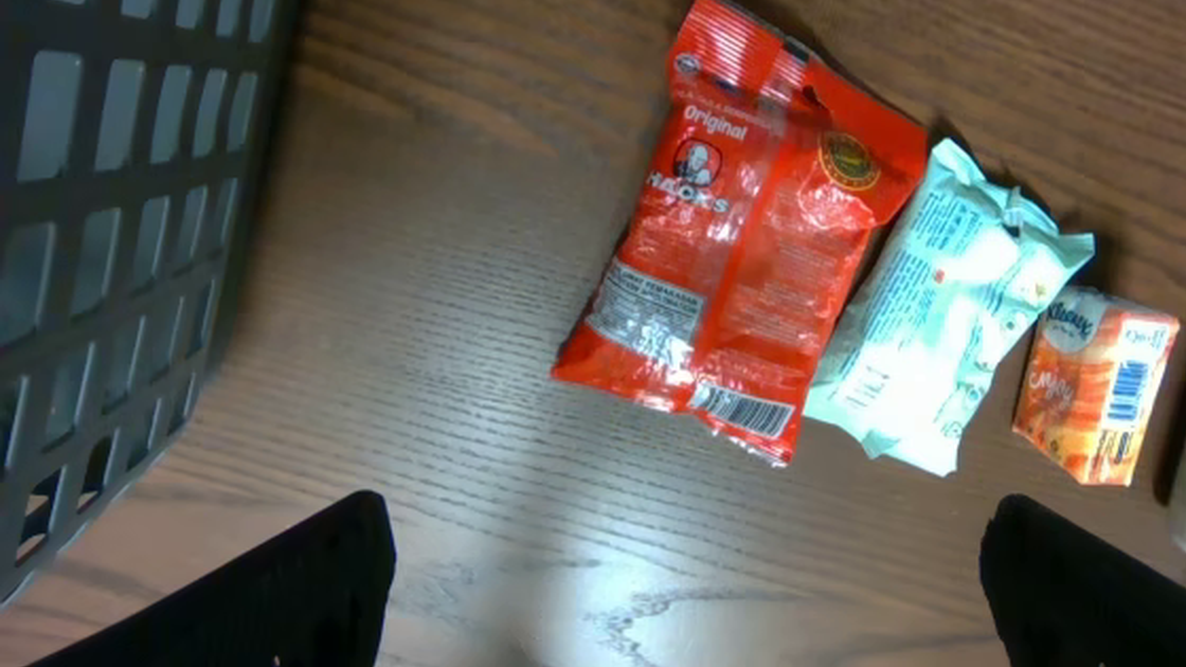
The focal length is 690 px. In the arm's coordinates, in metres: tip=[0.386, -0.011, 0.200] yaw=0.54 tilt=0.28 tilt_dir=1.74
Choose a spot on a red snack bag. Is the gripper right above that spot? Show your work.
Red snack bag: pixel (788, 161)
Going straight down, the gripper lands at: (632, 287)
Gap right in the image ≈ 0.058 m
Gap up in the image ≈ 0.049 m
Image right, in the arm's axes = (cos(yaw), sin(yaw)) = (cos(0.54), sin(0.54)) = (0.858, 0.514)
Image up, in the arm's axes = (-sin(yaw), cos(yaw)) = (-0.514, 0.858)
Move = gap right * image right + gap up * image up = 0.058 * (0.858, 0.514) + 0.049 * (-0.514, 0.858) = (0.025, 0.072) m
Target = tip + move = (0.386, -0.011) + (0.025, 0.072) = (0.411, 0.061) m
Distance to move = sqrt(0.025^2 + 0.072^2) = 0.076 m
Lined up (within 0.02 m)? 0.076 >= 0.02, so no
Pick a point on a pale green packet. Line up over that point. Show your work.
Pale green packet: pixel (977, 267)
Going straight down, the gripper lands at: (632, 287)
Gap right in the image ≈ 0.142 m
Gap up in the image ≈ 0.007 m
Image right, in the arm's axes = (cos(yaw), sin(yaw)) = (cos(0.54), sin(0.54)) = (0.858, 0.514)
Image up, in the arm's axes = (-sin(yaw), cos(yaw)) = (-0.514, 0.858)
Move = gap right * image right + gap up * image up = 0.142 * (0.858, 0.514) + 0.007 * (-0.514, 0.858) = (0.118, 0.079) m
Target = tip + move = (0.386, -0.011) + (0.118, 0.079) = (0.504, 0.068) m
Distance to move = sqrt(0.118^2 + 0.079^2) = 0.142 m
Lined up before moving (within 0.02 m)? 0.142 >= 0.02, so no
